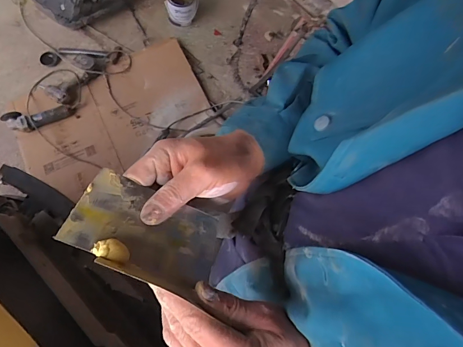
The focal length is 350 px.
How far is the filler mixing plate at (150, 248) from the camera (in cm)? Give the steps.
Edges: (74, 206), (214, 262)
Real span ≈ 13.6 cm
Apparent span = sqrt((214 - 74)^2 + (262 - 206)^2) = 151 px
Depth = focal length * real span / apparent span = 350 * 13.6 / 151 = 31.5 cm
